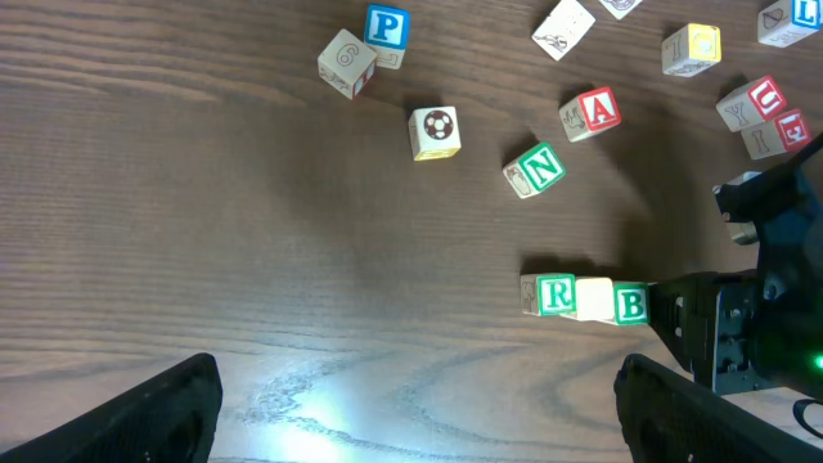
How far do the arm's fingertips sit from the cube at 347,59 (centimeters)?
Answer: 25.1 cm away.
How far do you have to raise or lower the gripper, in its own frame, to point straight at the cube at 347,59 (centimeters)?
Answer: Shift 5.2 cm up.
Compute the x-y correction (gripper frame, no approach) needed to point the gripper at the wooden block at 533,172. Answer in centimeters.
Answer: It's 8.7 cm right and 2.3 cm down.
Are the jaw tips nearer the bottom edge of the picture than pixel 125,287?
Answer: Yes.
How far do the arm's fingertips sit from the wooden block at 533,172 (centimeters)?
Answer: 24.0 cm away.
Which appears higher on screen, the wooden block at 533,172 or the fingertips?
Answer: The wooden block at 533,172 is higher in the picture.
